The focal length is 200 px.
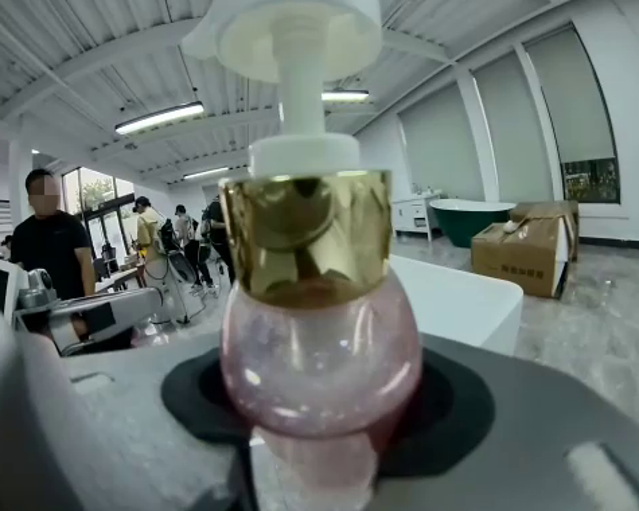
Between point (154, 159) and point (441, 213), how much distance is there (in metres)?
5.74

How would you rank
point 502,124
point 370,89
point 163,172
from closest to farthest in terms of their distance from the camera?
1. point 502,124
2. point 370,89
3. point 163,172

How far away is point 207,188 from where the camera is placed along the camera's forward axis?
566.8 centimetres

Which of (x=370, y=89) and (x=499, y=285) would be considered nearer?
(x=499, y=285)

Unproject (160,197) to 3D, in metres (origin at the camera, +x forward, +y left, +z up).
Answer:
(5.178, 4.895, 1.639)

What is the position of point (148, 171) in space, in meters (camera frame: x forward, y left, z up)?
(3.943, 4.302, 1.940)

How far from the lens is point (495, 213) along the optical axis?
193.6 cm

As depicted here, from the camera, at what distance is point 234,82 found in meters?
1.99

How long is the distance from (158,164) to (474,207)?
645.6cm

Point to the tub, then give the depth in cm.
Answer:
(467, 299), 69.9 cm

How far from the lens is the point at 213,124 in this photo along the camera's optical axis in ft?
8.82

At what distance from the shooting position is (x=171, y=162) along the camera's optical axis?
157.83 inches

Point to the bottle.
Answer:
(318,352)

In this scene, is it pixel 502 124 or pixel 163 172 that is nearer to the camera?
pixel 502 124

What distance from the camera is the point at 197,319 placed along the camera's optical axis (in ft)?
8.05

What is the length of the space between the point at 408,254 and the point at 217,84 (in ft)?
11.98

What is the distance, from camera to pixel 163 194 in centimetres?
520.0

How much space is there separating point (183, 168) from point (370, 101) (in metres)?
4.73

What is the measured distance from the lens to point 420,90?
105.48 inches
